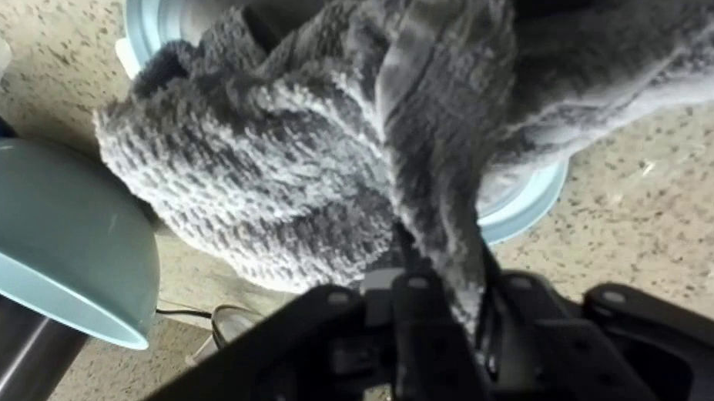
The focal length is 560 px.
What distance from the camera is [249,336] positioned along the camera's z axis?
0.108 m

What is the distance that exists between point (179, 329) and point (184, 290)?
0.608ft

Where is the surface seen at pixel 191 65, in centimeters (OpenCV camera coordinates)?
(-5.7, -4.6, 19.2)

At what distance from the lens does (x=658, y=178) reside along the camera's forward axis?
0.214 metres

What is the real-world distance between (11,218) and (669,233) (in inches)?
13.47

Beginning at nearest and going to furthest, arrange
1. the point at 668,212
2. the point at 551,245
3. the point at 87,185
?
the point at 668,212 < the point at 551,245 < the point at 87,185

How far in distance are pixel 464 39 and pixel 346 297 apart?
0.067 m

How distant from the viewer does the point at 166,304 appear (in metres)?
0.742

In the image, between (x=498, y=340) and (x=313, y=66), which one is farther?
(x=313, y=66)

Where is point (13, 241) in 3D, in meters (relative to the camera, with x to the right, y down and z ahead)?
(-0.196, 0.023, 0.316)

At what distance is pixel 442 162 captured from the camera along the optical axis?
141 mm

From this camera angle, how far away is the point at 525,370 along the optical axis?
0.359 feet

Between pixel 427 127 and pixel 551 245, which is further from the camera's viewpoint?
pixel 551 245

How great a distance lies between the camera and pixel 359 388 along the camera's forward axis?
12.3 cm

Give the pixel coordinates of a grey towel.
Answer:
[258,176]

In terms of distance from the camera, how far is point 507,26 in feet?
0.448

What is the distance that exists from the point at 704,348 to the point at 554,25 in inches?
3.55

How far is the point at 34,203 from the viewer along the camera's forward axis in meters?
0.340
